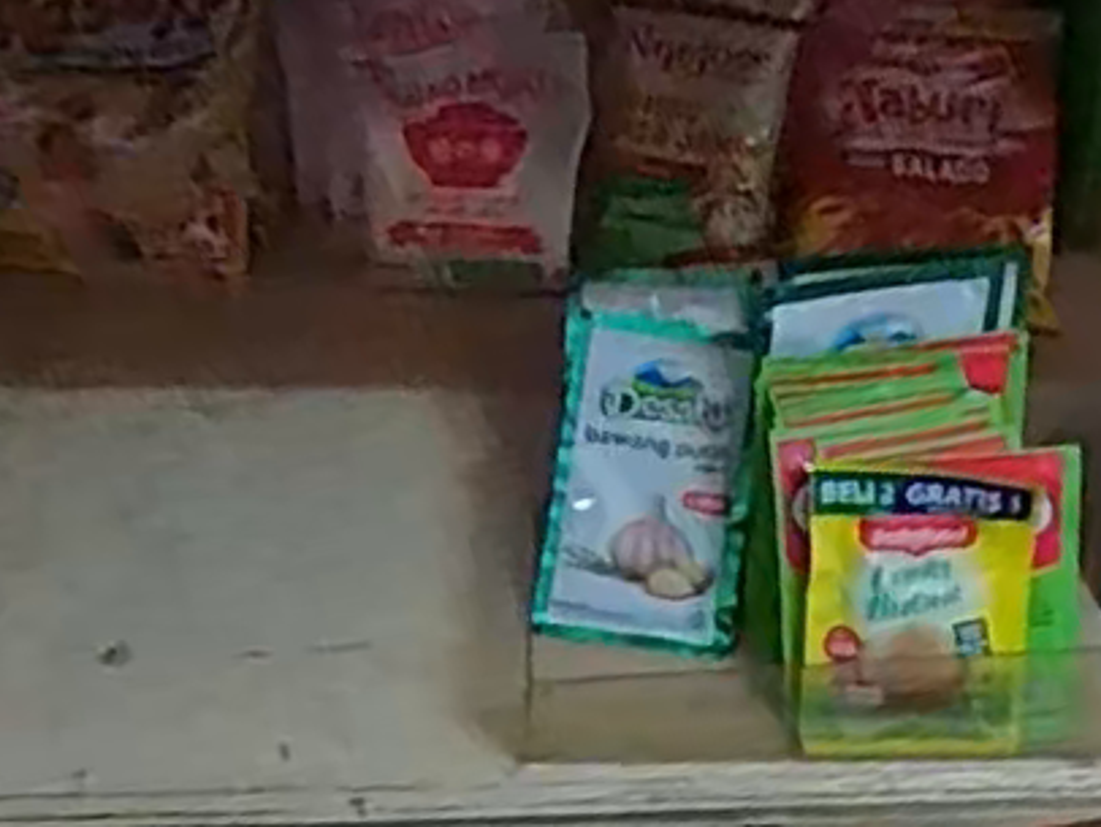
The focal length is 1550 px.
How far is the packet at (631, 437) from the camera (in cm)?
50.9
